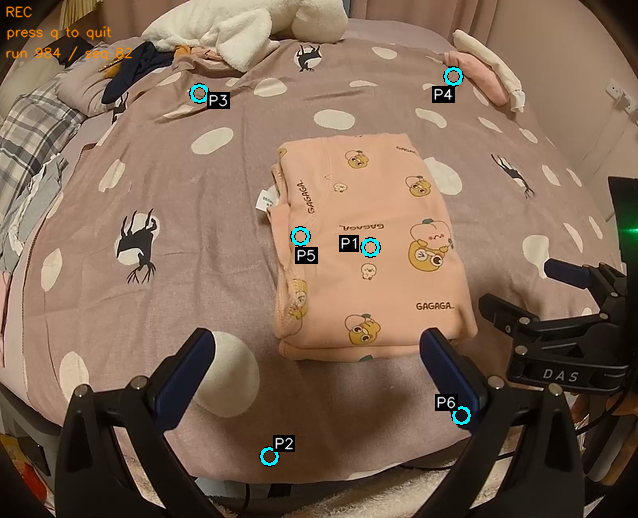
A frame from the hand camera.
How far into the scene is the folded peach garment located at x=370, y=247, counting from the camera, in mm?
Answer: 189
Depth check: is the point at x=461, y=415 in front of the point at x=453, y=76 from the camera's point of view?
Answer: Yes
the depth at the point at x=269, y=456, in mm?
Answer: 136
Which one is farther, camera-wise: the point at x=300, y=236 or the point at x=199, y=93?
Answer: point at x=199, y=93
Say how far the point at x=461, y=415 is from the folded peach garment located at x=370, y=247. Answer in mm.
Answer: 142
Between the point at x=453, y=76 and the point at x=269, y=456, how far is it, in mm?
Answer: 824
